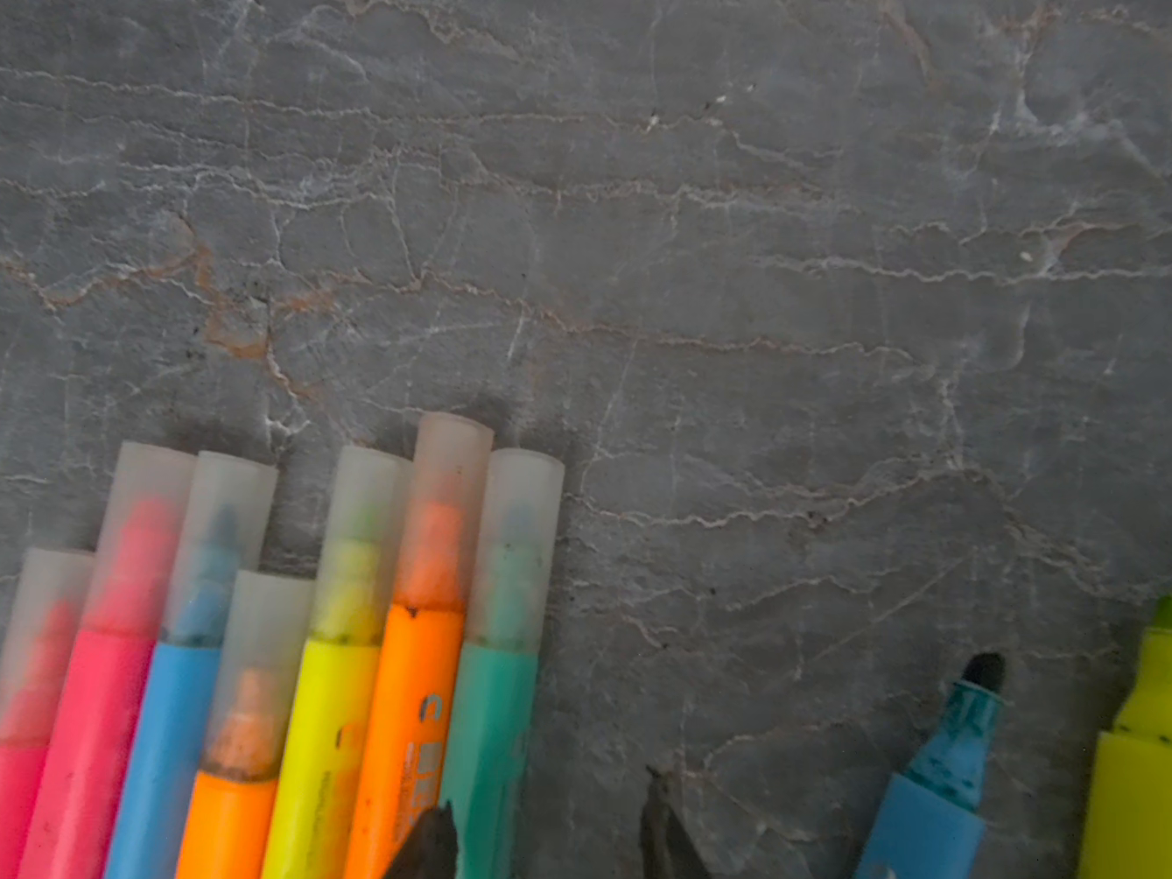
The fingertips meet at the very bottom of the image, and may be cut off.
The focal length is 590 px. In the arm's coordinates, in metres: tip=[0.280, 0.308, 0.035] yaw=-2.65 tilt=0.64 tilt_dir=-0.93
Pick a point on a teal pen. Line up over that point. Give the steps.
Teal pen: at (489, 727)
Spot straight below the gripper: (546, 797)
Error right in the image ≈ -0.009 m
Error up in the image ≈ 0.015 m
Image right, in the arm's axes = (cos(yaw), sin(yaw)) = (cos(-2.65), sin(-2.65)) = (-0.882, -0.472)
Image up, in the arm's axes = (-sin(yaw), cos(yaw)) = (0.472, -0.882)
Move = error right · image right + error up · image up = -0.009 · (-0.882, -0.472) + 0.015 · (0.472, -0.882) = (0.015, -0.009) m
Target = tip + move = (0.280, 0.308) + (0.015, -0.009) = (0.295, 0.299) m
Length of the move = √(0.015² + (-0.009)²) = 0.017 m
Already lined up (within 0.02 m)? 0.017 < 0.02, so yes
